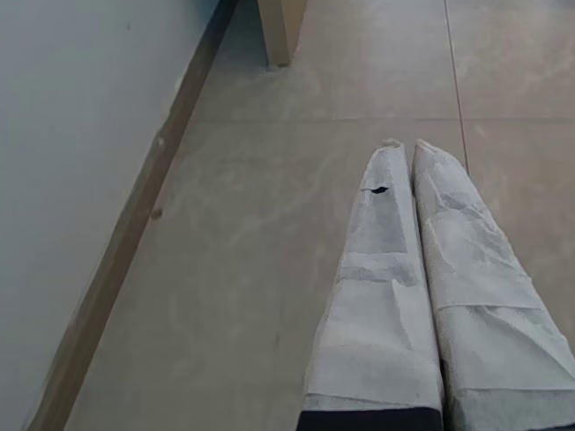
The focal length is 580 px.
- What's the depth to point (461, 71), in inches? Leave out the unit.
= 52.2
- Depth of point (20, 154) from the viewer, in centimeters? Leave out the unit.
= 75.5
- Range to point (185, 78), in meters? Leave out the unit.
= 1.305
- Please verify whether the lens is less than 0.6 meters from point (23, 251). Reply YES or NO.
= NO
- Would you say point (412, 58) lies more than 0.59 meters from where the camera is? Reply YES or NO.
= YES
